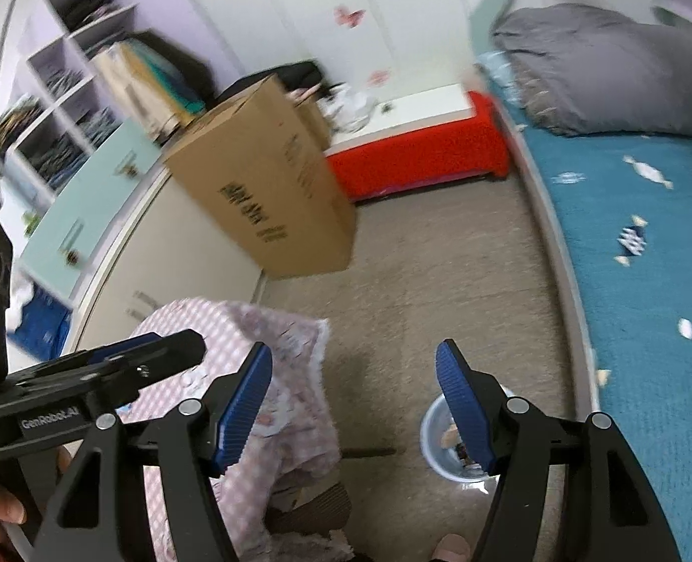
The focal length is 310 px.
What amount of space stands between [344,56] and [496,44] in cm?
72.4

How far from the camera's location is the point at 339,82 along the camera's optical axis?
1323mm

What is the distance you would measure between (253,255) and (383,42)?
3.923ft

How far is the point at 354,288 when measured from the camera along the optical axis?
1.331m

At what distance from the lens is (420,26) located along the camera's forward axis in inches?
39.77

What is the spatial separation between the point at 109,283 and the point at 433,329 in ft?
3.730

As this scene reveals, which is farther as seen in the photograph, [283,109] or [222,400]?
[283,109]

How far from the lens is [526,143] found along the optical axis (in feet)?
2.595

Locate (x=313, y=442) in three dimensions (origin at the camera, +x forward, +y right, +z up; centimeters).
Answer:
(38.2, -4.5, -22.2)

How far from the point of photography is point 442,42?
3.473 feet

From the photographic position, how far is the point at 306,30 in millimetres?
1089

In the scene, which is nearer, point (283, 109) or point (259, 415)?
point (259, 415)

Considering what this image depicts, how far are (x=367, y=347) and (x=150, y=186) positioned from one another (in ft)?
3.612

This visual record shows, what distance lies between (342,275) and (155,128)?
1073mm

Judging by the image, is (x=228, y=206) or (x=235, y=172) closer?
(x=235, y=172)

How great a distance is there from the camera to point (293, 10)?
0.997 metres

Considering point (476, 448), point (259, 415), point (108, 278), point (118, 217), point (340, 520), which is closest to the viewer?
point (476, 448)

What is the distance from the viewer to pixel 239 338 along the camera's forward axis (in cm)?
43.6

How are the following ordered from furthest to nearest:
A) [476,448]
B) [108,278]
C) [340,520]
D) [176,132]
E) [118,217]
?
[176,132] > [118,217] > [108,278] > [340,520] > [476,448]

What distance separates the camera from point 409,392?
979 mm

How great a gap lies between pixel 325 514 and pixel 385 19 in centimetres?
178.1

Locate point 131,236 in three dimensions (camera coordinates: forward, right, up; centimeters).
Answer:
(89.7, -76.2, 14.8)

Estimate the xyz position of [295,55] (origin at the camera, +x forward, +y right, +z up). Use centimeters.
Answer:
(120.7, -25.7, 109.9)
